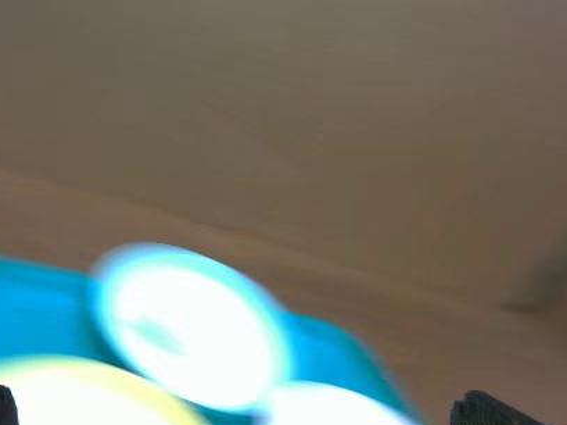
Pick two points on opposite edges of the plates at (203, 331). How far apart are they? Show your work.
Real size ≈ 21.2 cm
Opposite edges: (95, 269), (286, 379)
Apparent size = √((286 - 95)² + (379 - 269)²) = 220 px
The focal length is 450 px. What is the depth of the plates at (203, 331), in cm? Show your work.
Distance from the camera = focal length × real size / apparent size = 450 × 21.2 / 220 = 43.4 cm
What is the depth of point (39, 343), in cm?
32.9
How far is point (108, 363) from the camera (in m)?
0.342
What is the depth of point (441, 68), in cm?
64.7
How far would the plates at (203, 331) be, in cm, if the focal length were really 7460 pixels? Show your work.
Distance from the camera = focal length × real size / apparent size = 7460 × 21.2 / 220 = 718.9 cm
